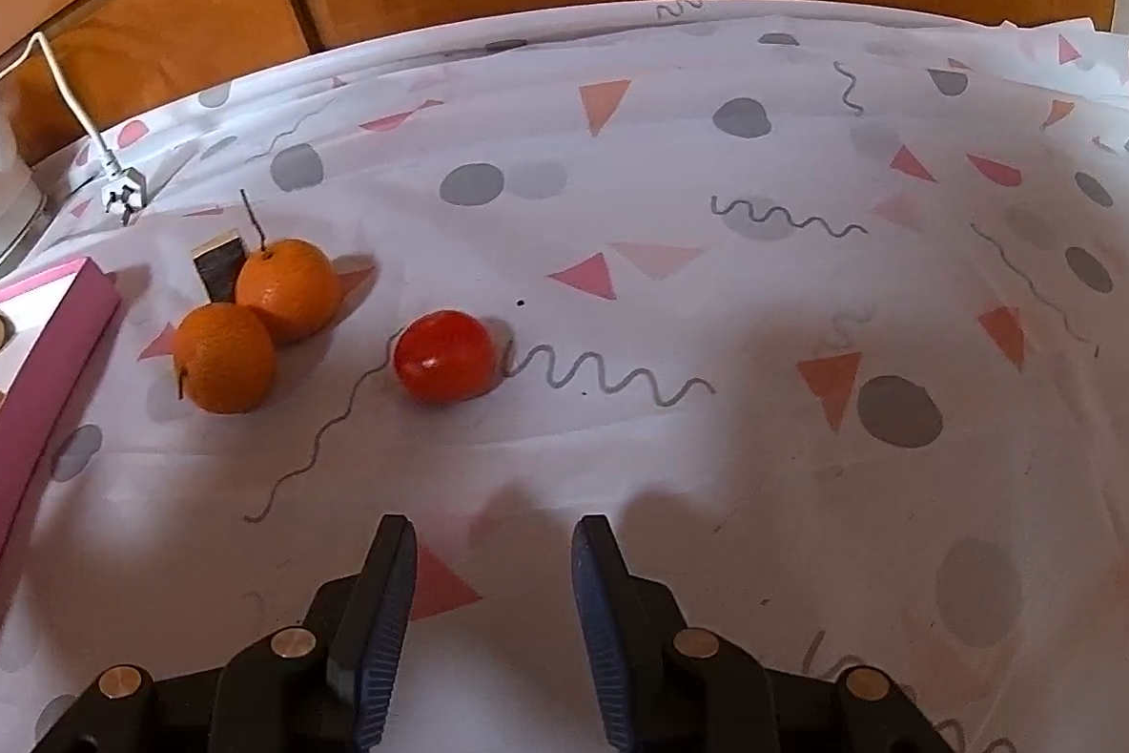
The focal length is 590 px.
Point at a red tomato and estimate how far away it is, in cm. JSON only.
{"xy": [444, 356], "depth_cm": 17.4}
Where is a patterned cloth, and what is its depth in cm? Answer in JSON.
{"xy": [894, 356], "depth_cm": 16.3}
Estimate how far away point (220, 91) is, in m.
0.37
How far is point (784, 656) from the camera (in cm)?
11.5
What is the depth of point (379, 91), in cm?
34.9
